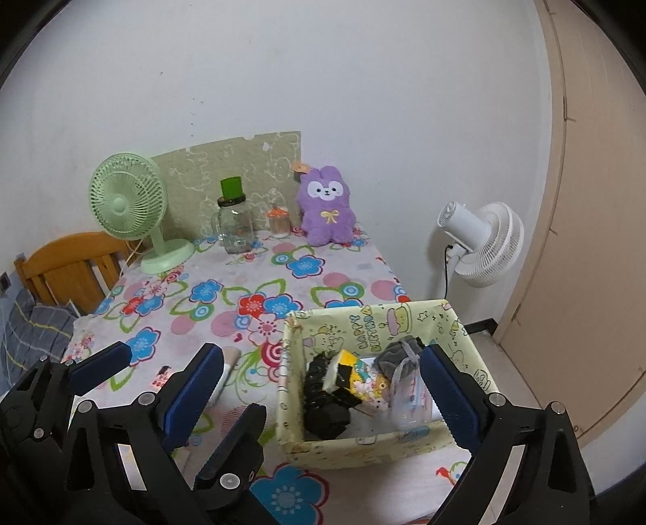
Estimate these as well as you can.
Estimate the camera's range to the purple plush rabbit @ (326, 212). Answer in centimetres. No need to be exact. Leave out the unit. 59
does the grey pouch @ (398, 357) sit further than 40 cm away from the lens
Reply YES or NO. NO
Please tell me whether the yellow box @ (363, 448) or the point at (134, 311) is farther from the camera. point at (134, 311)
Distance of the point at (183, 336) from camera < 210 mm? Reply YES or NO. NO
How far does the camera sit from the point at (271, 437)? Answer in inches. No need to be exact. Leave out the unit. 9
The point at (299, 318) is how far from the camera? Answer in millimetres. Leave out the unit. 270
